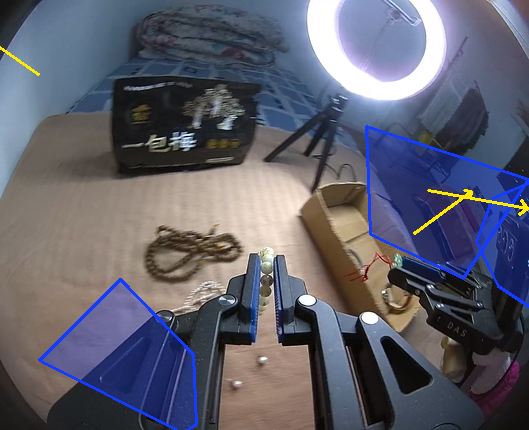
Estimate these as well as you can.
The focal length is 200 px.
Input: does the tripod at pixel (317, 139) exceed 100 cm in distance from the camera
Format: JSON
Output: {"answer": false}
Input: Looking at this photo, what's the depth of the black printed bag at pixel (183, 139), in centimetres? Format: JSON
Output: {"answer_cm": 27.8}
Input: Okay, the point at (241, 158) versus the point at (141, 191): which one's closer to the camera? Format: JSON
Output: {"answer": "point at (141, 191)"}
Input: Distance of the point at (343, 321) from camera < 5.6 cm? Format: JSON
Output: {"answer": false}
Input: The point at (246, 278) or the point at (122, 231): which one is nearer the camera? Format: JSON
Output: {"answer": "point at (246, 278)"}
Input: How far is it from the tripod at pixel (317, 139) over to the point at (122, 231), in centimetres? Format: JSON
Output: {"answer_cm": 41.5}
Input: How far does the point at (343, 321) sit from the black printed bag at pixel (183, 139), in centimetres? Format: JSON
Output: {"answer_cm": 29.9}
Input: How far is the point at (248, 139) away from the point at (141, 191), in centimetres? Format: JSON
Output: {"answer_cm": 19.5}
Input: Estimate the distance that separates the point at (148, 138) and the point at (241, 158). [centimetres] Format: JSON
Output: {"answer_cm": 17.3}
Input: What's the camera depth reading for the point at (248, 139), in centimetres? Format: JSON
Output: {"answer_cm": 33.5}
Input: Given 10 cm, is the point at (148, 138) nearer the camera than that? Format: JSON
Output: {"answer": false}
